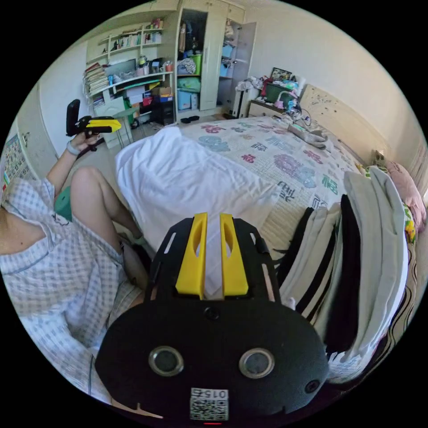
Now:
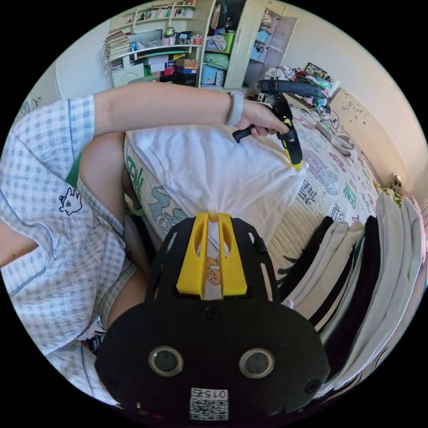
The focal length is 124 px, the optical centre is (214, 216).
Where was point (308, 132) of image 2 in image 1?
[281, 137]
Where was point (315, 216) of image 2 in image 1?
[297, 210]
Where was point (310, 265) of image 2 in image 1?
[298, 251]
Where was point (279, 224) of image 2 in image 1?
[264, 223]
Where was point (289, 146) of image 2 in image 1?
moved
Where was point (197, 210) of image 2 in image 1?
hidden
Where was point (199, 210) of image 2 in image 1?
hidden
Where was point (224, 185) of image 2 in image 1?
[212, 201]
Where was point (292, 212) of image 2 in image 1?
[275, 212]
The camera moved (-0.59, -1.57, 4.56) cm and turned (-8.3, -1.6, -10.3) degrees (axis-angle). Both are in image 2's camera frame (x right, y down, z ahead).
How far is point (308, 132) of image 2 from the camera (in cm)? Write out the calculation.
In image 1: (281, 137)
Lens distortion: too large to triangulate
Depth by eye ≈ 43.1 cm
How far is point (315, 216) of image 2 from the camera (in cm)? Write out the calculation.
In image 1: (297, 210)
Lens distortion: too large to triangulate
Depth by eye ≈ 23.6 cm
